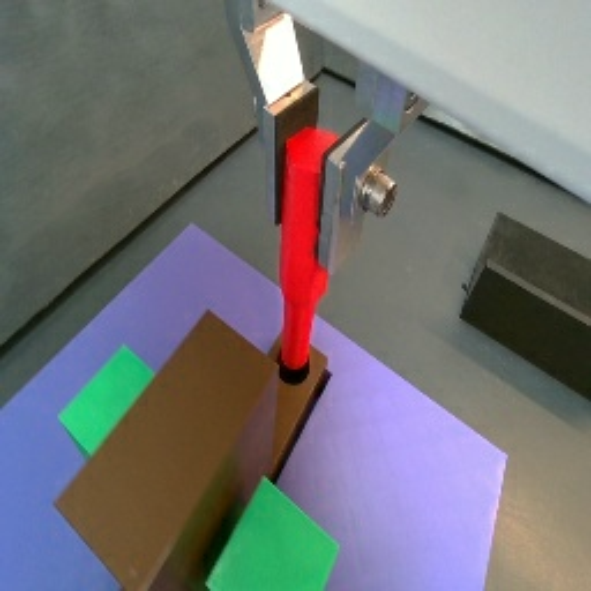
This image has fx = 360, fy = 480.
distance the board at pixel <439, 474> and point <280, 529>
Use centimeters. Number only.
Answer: 10.9
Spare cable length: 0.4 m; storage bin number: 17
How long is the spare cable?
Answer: 0.4 m
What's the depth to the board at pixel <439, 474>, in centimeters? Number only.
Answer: 18.5
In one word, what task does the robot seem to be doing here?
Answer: Insertion
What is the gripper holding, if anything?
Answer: A red peg-like object
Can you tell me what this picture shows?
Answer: A metal gripper holds a red peg-like piece upright at a dark hole in a brown block, with green pieces and a purple-blue board around it on a grey surface.
